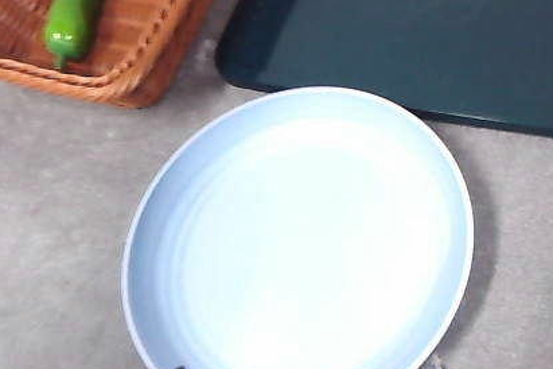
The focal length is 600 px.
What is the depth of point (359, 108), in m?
0.351
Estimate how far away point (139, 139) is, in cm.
41.7
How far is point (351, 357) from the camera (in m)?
0.321
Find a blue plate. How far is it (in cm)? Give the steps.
Location: (299, 255)
Endpoints: (133, 342), (461, 178)
Size in the image = sqrt((461 - 133)**2 + (342 - 178)**2) = 367 px
True size ~ 19.8 cm
Distance from the camera = focal length * true size / size in the image = 600 * 19.8 / 367 = 32.4 cm
